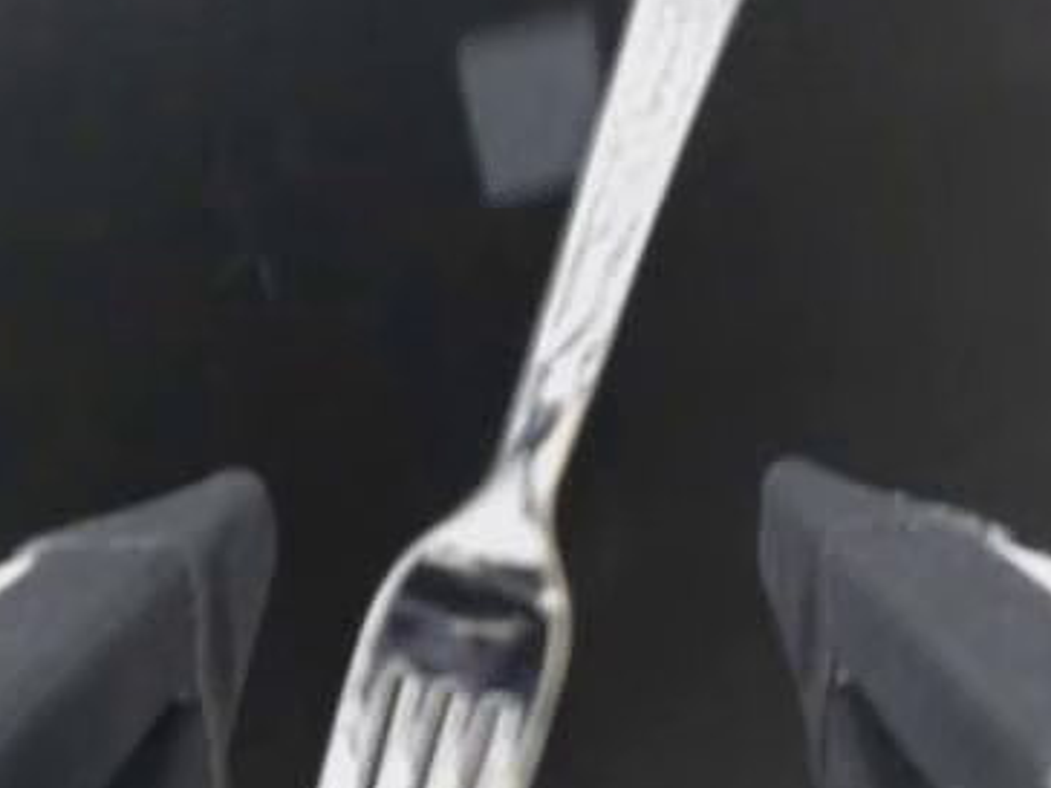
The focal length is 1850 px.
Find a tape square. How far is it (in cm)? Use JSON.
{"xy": [529, 105], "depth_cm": 24.7}
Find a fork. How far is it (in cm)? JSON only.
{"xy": [509, 581], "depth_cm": 24.9}
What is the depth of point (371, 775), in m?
0.249
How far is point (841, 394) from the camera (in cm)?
25.3
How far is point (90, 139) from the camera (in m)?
0.242
